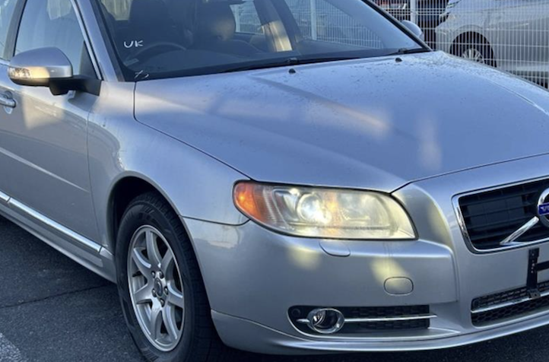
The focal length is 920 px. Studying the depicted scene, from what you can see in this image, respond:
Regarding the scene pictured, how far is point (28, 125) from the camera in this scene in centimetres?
437

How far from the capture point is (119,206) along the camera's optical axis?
376 cm

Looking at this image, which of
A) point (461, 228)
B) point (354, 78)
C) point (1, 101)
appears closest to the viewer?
point (461, 228)

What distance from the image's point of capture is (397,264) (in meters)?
2.95

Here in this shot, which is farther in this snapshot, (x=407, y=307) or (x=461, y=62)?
(x=461, y=62)

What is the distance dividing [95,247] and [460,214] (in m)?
1.71

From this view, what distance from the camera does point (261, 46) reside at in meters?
4.29

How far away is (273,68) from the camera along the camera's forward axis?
4028 millimetres

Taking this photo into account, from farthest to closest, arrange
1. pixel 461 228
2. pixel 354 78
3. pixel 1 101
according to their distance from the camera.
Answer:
pixel 1 101, pixel 354 78, pixel 461 228

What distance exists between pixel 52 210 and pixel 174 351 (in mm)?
1190

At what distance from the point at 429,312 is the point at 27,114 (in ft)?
7.43

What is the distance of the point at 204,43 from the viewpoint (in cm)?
416

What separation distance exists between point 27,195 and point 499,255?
8.18ft

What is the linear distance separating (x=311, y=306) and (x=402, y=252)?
0.35 metres

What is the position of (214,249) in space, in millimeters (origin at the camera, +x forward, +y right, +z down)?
(3112, -203, 228)

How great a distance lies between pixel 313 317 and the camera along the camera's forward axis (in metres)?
3.07

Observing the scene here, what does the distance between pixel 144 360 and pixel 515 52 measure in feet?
21.1

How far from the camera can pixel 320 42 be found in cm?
443

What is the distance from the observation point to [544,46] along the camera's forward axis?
8876 millimetres

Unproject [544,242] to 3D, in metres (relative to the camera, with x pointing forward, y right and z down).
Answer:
(3.09, 0.90, 0.20)

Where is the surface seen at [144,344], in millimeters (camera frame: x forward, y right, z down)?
(3659, -511, 645)

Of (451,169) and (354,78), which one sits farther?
(354,78)
